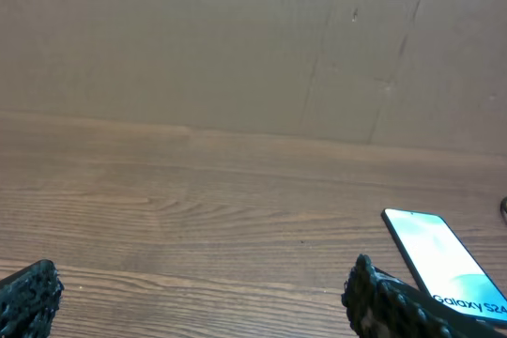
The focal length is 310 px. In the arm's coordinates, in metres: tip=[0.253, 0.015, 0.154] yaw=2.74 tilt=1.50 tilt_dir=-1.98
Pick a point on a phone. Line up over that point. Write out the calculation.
Phone: at (450, 276)
Where the gripper would land: below the picture
Offset right in the picture: about 0.270 m
Offset up in the picture: about 0.153 m
Picture right, in the arm's axes = (cos(yaw), sin(yaw)) = (cos(2.74), sin(2.74)) = (-0.920, 0.391)
Picture up, in the arm's axes = (-sin(yaw), cos(yaw)) = (-0.391, -0.920)
Move = offset right * picture right + offset up * picture up = 0.270 * (-0.920, 0.391) + 0.153 * (-0.391, -0.920) = (-0.308, -0.035) m
Target = tip + move = (0.253, 0.015) + (-0.308, -0.035) = (-0.055, -0.020) m
Distance to move = sqrt((-0.308)^2 + (-0.035)^2) = 0.310 m
Already lined up (within 0.02 m)? 0.310 >= 0.02, so no
